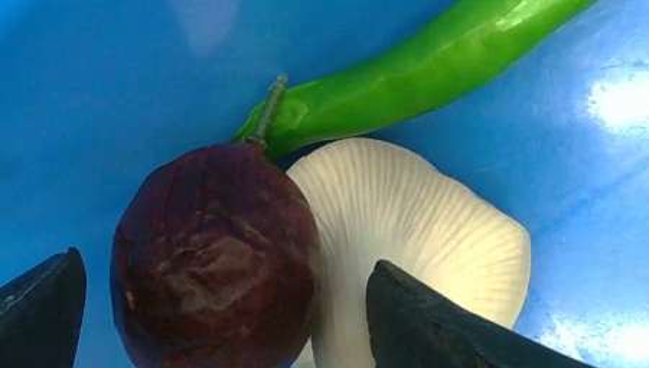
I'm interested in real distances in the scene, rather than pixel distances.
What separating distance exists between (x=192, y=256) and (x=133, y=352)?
0.094ft

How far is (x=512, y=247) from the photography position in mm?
160

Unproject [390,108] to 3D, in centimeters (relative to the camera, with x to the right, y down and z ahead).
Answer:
(1.5, -1.8, 15.7)

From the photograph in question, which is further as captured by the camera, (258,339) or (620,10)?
(620,10)

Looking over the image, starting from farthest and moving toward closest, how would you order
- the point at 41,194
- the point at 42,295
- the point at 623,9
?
the point at 623,9 → the point at 41,194 → the point at 42,295

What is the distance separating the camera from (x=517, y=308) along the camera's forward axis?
0.162m

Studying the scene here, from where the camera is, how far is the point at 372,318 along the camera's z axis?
0.142 metres

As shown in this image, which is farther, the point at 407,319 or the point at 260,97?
the point at 260,97

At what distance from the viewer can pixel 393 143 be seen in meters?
0.166

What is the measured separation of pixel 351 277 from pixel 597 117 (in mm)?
72

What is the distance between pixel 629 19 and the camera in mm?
157

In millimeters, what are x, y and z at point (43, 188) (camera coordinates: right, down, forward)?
(-63, 1, 132)

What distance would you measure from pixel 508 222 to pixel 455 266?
0.66 inches

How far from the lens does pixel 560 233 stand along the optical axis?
17.1 cm

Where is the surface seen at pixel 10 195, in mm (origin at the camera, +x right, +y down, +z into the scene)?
(-67, 2, 124)

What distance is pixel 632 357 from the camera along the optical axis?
0.172 m

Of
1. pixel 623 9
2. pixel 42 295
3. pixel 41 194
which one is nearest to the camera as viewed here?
pixel 42 295

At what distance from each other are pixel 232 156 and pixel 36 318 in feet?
0.193

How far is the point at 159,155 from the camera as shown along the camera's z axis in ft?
0.522

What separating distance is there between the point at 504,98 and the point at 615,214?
39mm

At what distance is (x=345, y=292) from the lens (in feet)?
0.512

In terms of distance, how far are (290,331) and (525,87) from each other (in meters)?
0.085

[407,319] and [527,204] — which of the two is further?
[527,204]
